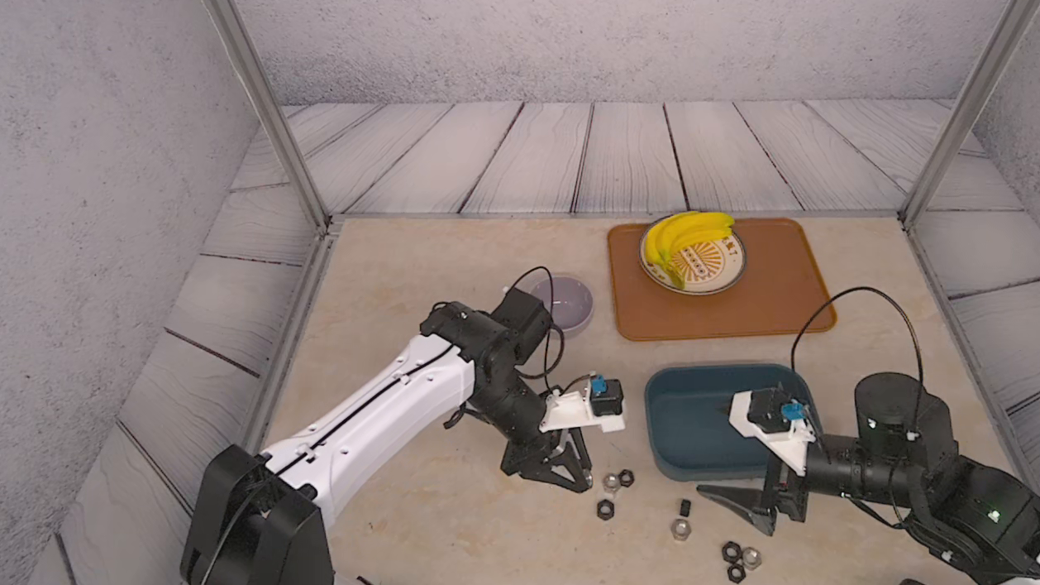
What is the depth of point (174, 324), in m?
0.82
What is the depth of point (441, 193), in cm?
123.6
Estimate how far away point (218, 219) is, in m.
0.94
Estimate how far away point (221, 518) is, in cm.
43.2
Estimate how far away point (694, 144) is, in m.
1.14
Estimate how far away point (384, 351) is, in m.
1.05
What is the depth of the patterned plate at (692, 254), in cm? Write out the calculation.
Opposite edges: (637, 254), (748, 254)
Real size ~ 20.5 cm
Size in the image = 748 - 637 = 111 px
Focal length ~ 620 px
Depth = focal length * real size / size in the image = 620 * 20.5 / 111 = 114.5 cm
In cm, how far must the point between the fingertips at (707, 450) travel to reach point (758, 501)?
9.8
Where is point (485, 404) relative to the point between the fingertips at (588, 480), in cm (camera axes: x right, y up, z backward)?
-10.8, 10.4, 7.0
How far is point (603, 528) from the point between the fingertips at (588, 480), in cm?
17.3
